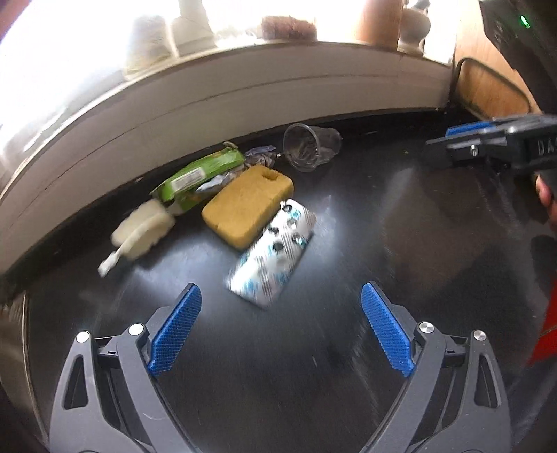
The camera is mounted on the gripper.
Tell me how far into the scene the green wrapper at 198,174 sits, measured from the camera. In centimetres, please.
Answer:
Its depth is about 22.9 cm.
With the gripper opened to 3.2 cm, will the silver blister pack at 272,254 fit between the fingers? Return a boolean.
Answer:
False
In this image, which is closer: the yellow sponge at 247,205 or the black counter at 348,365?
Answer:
The black counter, it seems.
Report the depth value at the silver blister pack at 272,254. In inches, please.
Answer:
About 8.0 in.
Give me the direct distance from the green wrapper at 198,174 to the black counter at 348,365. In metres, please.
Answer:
My estimate is 0.252 m.
